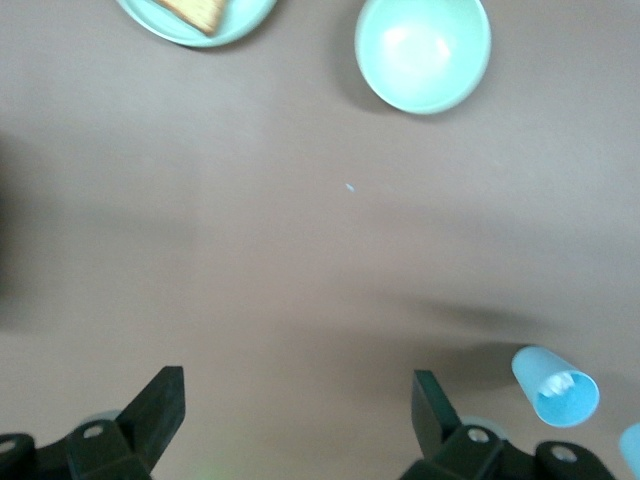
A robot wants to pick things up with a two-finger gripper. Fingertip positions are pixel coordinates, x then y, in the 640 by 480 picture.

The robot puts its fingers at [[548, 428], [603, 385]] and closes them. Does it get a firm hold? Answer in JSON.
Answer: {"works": false, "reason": "slips"}

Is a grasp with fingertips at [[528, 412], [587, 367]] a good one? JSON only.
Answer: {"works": true}

